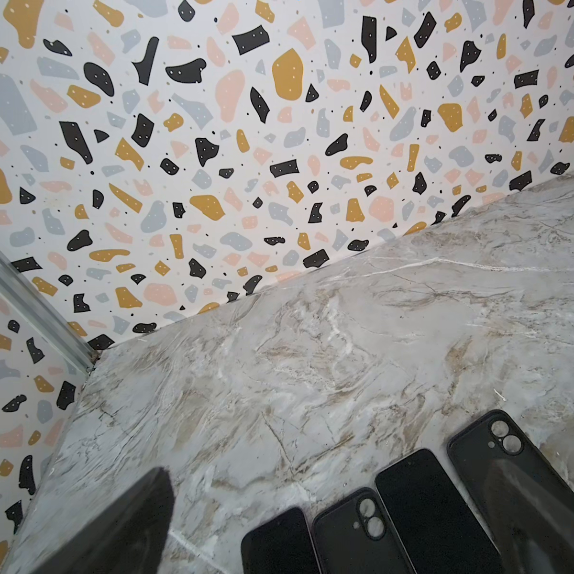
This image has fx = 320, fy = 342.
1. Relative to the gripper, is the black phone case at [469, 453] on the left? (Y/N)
N.
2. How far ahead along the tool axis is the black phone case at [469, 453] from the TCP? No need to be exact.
Approx. 175 mm.
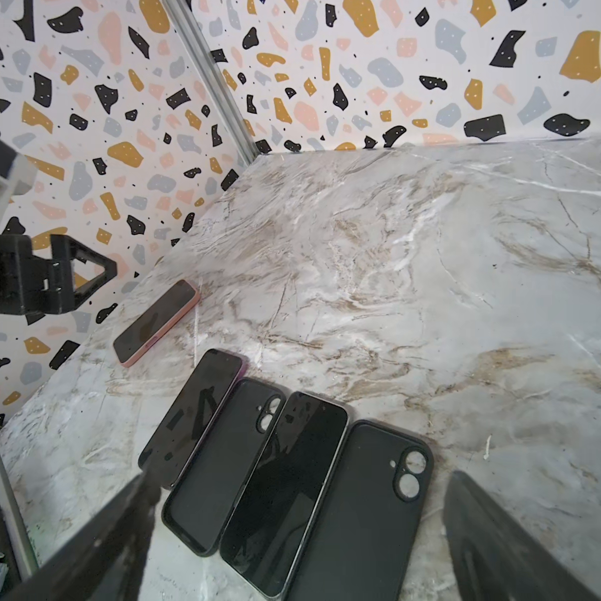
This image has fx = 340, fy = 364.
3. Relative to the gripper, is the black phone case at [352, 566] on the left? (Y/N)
N.
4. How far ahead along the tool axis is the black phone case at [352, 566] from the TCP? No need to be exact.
Approx. 75 mm.
